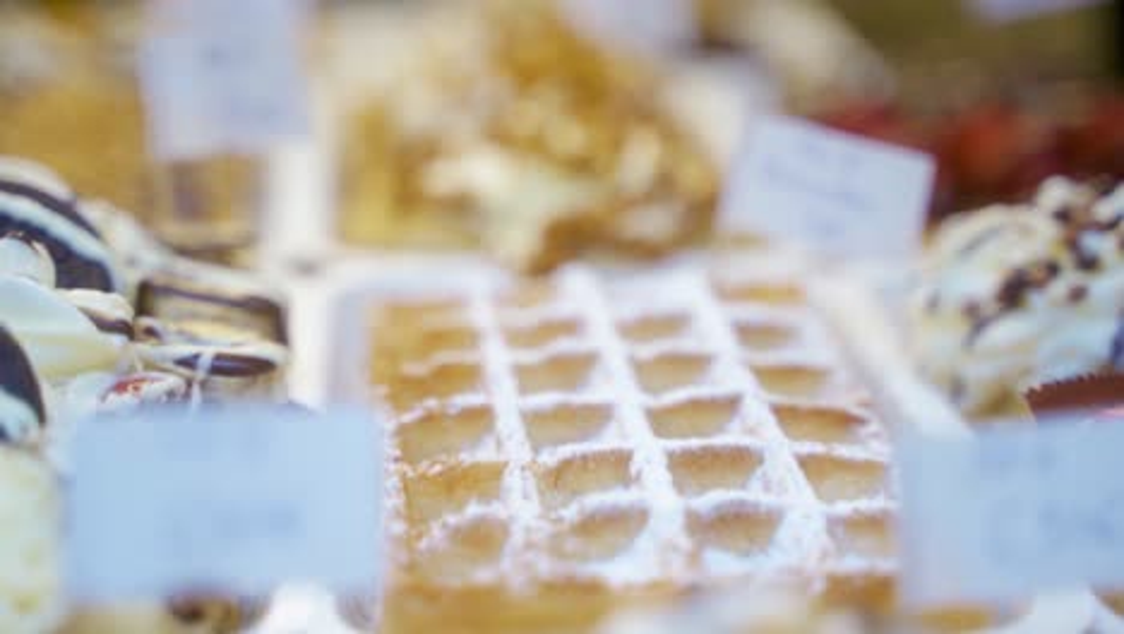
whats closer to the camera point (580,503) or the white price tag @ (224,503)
the white price tag @ (224,503)
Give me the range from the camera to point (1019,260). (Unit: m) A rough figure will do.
around 0.69 metres
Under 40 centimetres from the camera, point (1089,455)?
nope
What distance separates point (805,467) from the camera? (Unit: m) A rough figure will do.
around 0.61 metres
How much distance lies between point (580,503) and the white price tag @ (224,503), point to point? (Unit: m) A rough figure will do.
around 0.13 metres
